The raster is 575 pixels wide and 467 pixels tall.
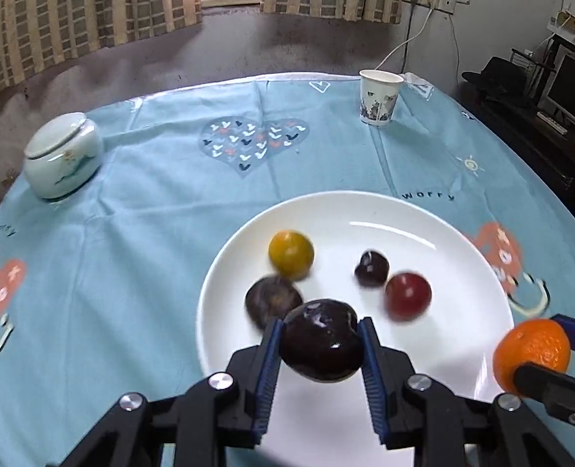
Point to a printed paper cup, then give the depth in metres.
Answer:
(379,97), 0.430 metres

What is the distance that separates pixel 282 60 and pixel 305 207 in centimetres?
91.7

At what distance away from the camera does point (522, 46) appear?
35.30 inches

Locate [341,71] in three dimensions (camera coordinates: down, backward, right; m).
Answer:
(-0.631, -1.041, 0.195)

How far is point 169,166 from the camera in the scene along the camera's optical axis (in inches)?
15.17

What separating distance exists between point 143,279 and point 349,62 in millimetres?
1088

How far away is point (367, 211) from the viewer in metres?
0.293

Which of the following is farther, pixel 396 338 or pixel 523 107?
pixel 523 107

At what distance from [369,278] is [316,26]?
3.308 feet

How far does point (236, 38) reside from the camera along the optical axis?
0.879 metres

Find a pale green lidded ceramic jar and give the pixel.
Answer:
(62, 155)

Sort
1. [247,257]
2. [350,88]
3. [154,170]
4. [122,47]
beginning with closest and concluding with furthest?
[247,257] → [154,170] → [350,88] → [122,47]

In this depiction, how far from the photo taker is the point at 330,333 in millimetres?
107

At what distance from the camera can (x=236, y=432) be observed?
65 millimetres

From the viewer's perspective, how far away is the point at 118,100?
91.6 centimetres

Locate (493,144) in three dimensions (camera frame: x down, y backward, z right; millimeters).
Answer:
(-160, -421, 351)

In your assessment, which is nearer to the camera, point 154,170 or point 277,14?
point 154,170

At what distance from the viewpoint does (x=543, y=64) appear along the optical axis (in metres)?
0.826

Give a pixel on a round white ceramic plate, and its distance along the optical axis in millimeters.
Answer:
(457,250), 260 millimeters

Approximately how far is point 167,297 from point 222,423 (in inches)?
8.20
